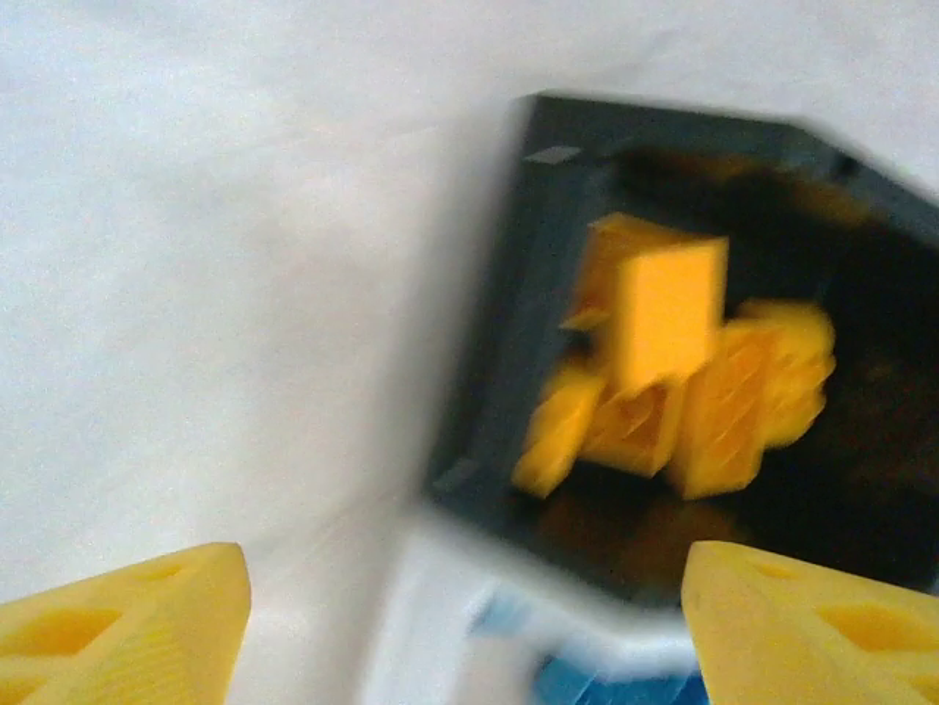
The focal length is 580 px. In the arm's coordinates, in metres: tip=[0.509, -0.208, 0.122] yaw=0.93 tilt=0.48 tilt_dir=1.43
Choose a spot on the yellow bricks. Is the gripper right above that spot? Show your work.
Yellow bricks: at (675, 375)
Where the gripper would land: (334, 404)
Error right in the picture ≈ 0.095 m
Error up in the picture ≈ 0.008 m
Picture right, in the arm's axes = (cos(yaw), sin(yaw)) = (cos(0.93), sin(0.93)) = (0.598, 0.802)
Picture up, in the arm's axes = (-sin(yaw), cos(yaw)) = (-0.802, 0.598)
Move = error right * picture right + error up * picture up = 0.095 * (0.598, 0.802) + 0.008 * (-0.802, 0.598) = (0.050, 0.081) m
Target = tip + move = (0.509, -0.208) + (0.050, 0.081) = (0.559, -0.127) m
Distance to move = sqrt(0.050^2 + 0.081^2) = 0.095 m
Lined up (within 0.02 m)? 0.095 >= 0.02, so no
